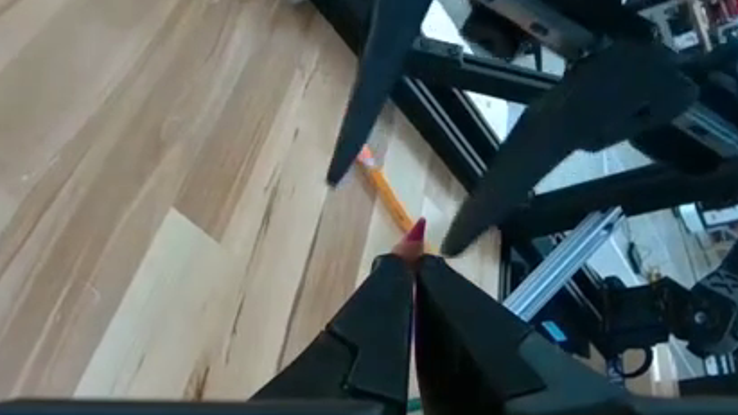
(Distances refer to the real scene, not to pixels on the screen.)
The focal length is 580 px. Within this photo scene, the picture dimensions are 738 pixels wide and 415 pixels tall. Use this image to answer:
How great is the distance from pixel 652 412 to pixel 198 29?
320 millimetres

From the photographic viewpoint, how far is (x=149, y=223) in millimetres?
262

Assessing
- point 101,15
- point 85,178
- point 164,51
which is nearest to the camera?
point 85,178

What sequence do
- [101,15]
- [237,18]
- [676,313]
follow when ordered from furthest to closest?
[676,313] > [237,18] > [101,15]

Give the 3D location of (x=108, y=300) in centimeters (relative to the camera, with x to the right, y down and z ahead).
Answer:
(-10.6, 3.8, 23.8)

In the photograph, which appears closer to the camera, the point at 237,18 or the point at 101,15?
the point at 101,15

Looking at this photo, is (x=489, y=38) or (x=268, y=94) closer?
(x=489, y=38)

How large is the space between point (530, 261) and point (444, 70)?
0.233m

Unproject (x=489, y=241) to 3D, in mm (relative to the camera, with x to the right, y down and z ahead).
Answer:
(112, 31, 543)

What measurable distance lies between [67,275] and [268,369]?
0.111 metres

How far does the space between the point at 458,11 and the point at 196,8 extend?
16.8 cm

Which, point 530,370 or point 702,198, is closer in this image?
point 530,370

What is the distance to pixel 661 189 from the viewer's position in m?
0.485

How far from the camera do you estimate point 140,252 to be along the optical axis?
25.5cm

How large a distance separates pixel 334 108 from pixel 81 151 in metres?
0.188

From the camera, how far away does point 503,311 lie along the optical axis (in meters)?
0.082

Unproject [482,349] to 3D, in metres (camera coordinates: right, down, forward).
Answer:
(0.014, 0.017, 0.071)

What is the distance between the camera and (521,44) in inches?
8.05

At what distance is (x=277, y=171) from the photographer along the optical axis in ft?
1.108

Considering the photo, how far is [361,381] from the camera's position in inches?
2.45

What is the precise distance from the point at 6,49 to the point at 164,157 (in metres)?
0.078

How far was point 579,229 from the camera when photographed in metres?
0.525

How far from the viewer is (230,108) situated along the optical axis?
0.319m
